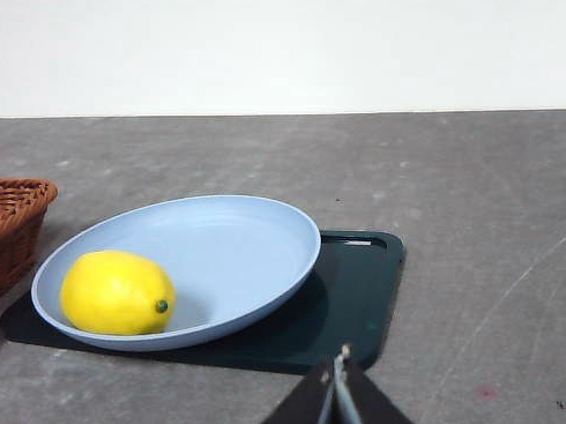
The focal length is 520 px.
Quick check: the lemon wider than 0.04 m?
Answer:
yes
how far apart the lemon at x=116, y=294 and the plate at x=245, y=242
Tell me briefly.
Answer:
Roughly 0.138 m in a straight line.
